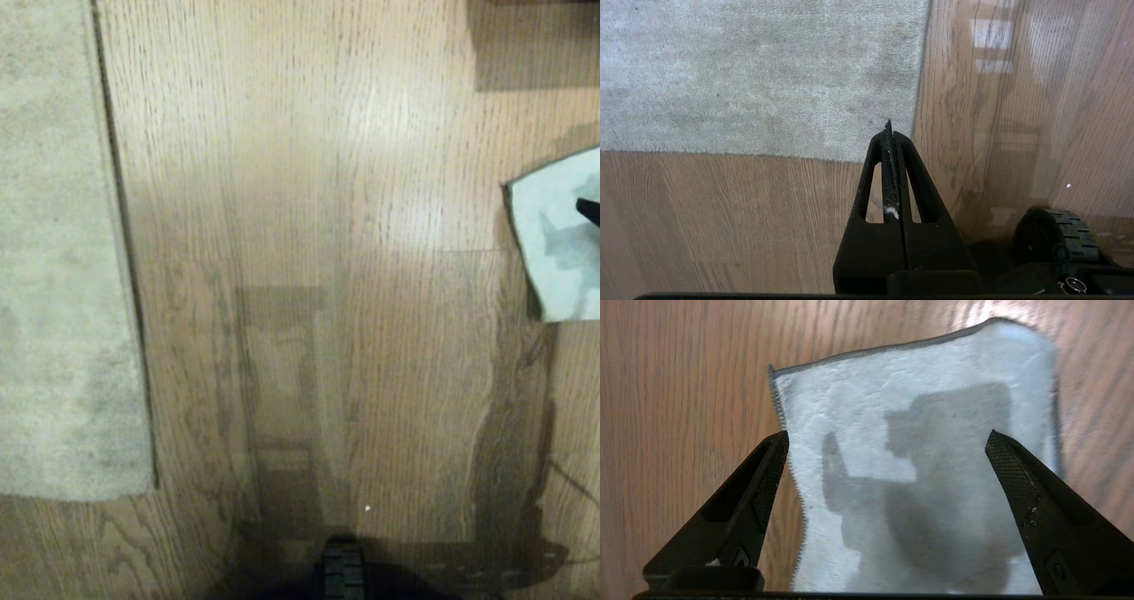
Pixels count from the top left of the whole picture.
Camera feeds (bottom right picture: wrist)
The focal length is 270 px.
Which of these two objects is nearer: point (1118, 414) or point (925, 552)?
point (1118, 414)

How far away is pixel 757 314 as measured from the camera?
187 millimetres

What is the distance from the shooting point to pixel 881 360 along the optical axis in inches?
6.59

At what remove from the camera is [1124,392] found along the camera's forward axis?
0.138 meters

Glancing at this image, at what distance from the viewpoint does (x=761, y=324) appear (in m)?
0.187

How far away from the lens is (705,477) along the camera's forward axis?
0.778 ft

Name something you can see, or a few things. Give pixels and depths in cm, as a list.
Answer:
- pale blue-green cloth (867,405): 17.1 cm

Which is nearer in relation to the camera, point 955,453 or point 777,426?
point 955,453

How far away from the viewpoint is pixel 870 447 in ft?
0.583

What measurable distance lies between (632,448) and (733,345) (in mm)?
160

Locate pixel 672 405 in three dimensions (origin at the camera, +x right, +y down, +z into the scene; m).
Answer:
(-0.166, -0.036, 0.229)

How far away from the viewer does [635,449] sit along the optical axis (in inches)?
10.08

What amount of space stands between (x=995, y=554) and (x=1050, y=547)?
109 mm

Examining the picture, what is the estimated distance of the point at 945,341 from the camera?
0.513ft

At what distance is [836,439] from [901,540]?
8.6cm

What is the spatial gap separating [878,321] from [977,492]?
4.86 inches

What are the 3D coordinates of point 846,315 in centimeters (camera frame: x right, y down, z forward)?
(-1.2, -8.3, 16.9)
